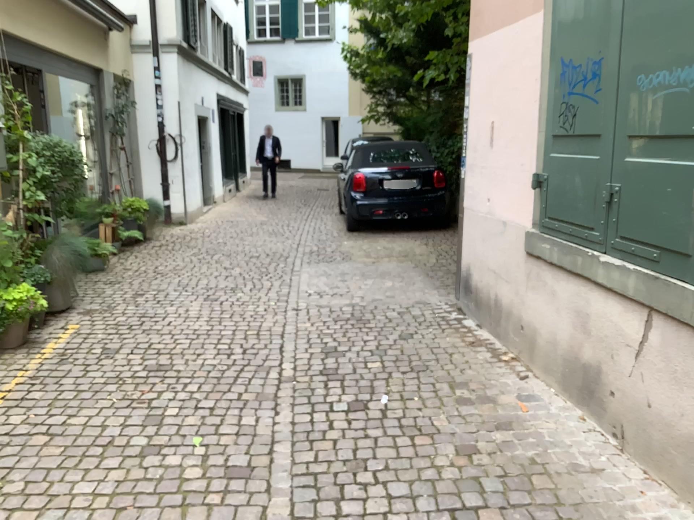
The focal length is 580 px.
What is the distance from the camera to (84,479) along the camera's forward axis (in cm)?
257

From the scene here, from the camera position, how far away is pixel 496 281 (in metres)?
4.22

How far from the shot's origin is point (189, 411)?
3225mm

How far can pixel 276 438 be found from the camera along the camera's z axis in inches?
116

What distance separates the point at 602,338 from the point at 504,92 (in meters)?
1.87

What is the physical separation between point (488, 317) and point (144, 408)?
2542 mm

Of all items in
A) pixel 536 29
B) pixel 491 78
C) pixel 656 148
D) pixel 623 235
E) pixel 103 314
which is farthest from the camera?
pixel 103 314

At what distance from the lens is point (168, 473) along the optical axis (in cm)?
262

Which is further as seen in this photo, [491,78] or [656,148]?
[491,78]

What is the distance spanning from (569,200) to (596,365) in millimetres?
883

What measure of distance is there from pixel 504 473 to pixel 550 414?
68 cm

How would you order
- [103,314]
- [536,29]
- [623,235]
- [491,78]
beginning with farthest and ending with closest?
1. [103,314]
2. [491,78]
3. [536,29]
4. [623,235]

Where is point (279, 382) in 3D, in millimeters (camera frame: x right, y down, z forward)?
(-387, 760, 3639)

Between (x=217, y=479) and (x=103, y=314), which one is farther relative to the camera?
(x=103, y=314)

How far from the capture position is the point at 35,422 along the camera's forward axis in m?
3.05

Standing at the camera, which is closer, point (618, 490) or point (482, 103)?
point (618, 490)

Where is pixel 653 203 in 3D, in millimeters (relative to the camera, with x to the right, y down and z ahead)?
(1322, -242, 2469)

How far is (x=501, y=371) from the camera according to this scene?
370cm

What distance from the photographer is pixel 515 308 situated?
392cm

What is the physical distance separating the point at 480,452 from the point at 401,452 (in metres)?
0.37

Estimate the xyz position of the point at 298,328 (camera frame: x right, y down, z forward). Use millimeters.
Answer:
(-344, 541, 4668)

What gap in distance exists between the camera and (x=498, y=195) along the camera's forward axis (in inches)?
162

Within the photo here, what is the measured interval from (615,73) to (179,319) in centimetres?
359
